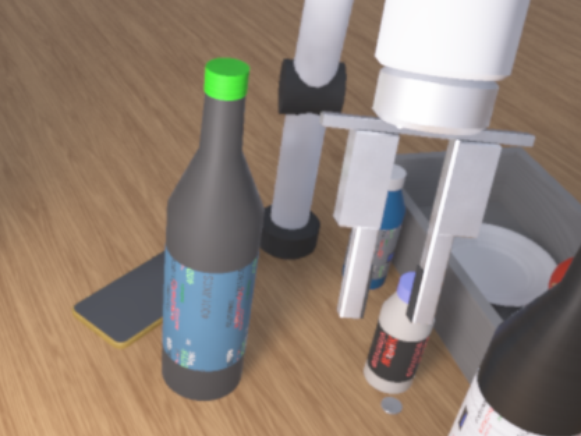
Looking through the camera, the spot at [140, 248] is about 80.9 cm away.
From the lens, the plate at [505, 265] is about 86.2 cm away.
Of the bottle at [212, 248] and the spot at [106, 42], the one with the larger depth is the spot at [106, 42].
The distance between the lens and the spot at [91, 42] is 124.7 cm.
The depth of the spot at [421, 183] is 92.3 cm.
The 3D distance between the bottle at [212, 248] and the plate at [505, 265] comes to 43.7 cm.
